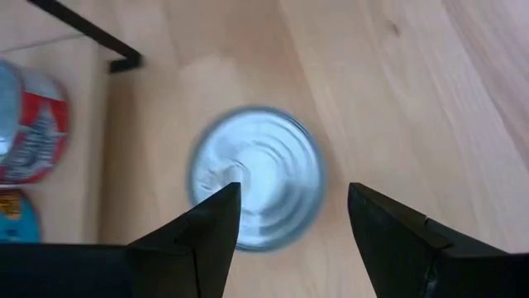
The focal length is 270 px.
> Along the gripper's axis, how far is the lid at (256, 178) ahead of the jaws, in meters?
Roughly 0.043 meters.
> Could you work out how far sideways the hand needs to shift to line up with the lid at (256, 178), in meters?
0.016 meters to the left.
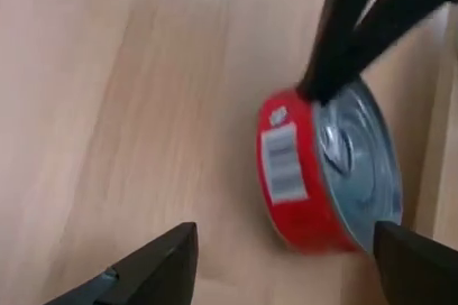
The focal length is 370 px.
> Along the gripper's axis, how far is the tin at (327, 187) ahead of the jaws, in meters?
Roughly 0.033 meters.
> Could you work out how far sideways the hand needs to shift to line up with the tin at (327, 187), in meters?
0.017 meters to the right.
